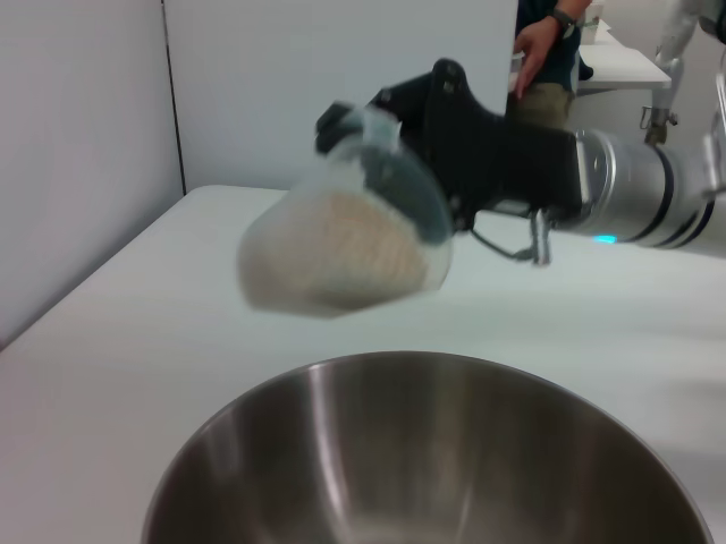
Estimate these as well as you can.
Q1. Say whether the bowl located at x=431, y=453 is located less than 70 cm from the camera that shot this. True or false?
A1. true

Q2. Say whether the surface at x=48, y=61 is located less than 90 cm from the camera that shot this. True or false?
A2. true

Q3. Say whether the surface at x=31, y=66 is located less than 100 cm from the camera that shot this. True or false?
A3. true

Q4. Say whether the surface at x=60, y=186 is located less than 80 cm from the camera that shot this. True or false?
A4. true

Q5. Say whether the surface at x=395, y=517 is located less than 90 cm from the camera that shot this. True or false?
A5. true

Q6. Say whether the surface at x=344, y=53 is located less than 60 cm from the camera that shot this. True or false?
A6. false

